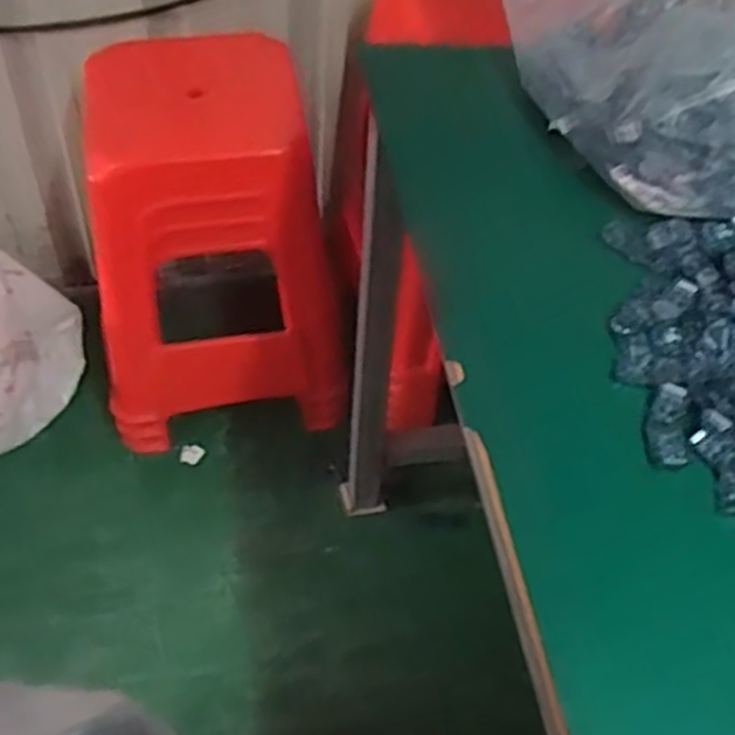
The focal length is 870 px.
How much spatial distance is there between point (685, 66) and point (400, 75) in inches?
12.91

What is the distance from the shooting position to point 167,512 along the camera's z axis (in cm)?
137.2

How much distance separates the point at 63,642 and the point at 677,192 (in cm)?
102.6

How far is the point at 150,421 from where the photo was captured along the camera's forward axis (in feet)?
4.657

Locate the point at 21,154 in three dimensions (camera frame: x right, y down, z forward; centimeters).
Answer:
(-62.4, -37.8, 158.7)

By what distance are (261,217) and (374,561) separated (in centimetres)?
53.7

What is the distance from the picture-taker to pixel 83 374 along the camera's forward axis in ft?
5.175

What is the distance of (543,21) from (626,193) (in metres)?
0.201

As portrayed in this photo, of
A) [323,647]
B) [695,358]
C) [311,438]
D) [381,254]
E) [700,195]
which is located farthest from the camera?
[311,438]

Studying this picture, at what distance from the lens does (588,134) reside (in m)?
0.691

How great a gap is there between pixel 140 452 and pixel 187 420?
3.90 inches

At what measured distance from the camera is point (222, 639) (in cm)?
123.6

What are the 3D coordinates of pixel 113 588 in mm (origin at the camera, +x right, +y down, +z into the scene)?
(-380, 333, 1276)

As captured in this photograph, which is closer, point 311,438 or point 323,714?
point 323,714

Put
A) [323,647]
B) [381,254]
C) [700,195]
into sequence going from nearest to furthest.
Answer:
[700,195]
[381,254]
[323,647]

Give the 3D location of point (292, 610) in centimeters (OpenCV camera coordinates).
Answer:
(-11.2, 36.5, 127.2)

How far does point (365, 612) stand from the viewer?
4.168 feet

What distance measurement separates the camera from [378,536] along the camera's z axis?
4.382ft

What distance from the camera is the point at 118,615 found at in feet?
4.117

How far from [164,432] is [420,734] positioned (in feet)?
2.117

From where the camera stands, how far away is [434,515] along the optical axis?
1360 millimetres

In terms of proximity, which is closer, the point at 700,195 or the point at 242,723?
the point at 700,195

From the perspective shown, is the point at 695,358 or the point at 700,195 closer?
the point at 695,358
